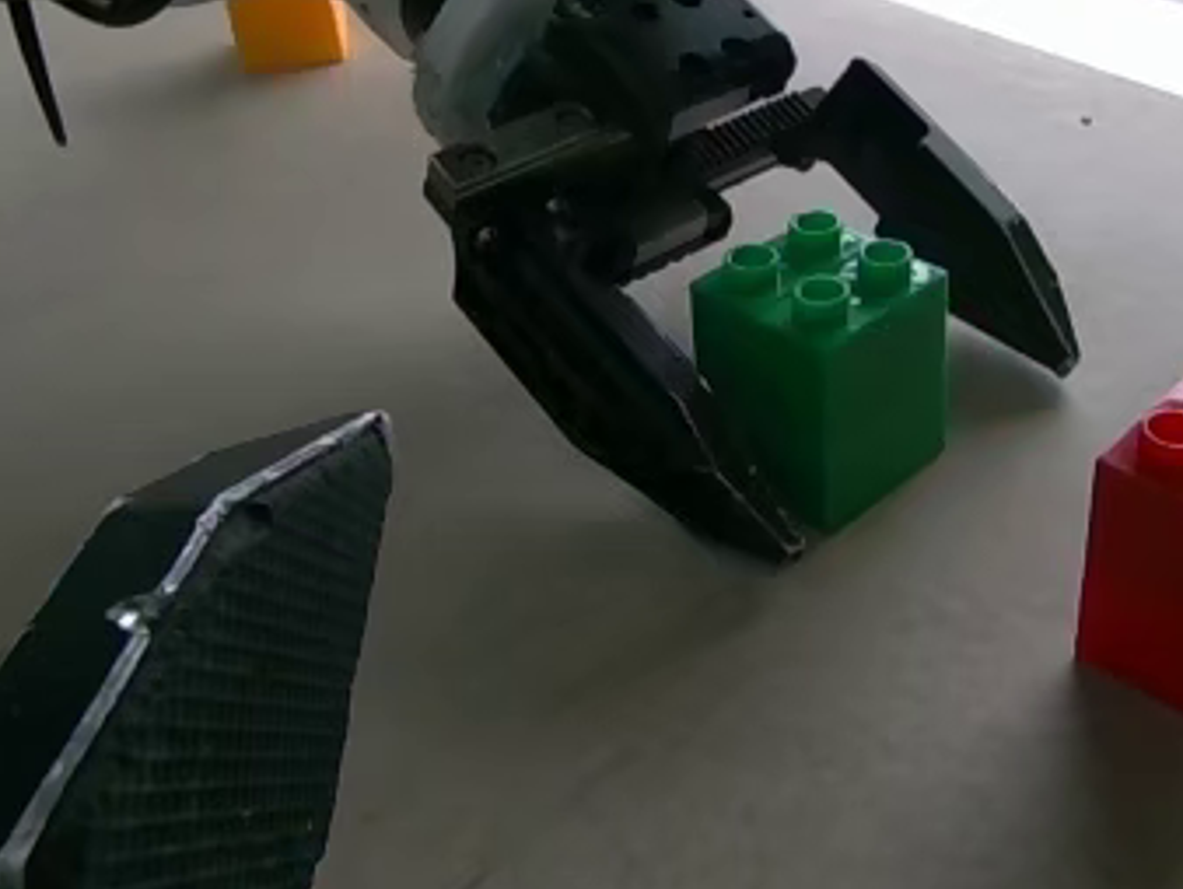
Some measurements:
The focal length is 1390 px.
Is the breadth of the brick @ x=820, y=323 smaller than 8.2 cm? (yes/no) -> Yes.
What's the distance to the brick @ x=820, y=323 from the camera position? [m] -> 0.213
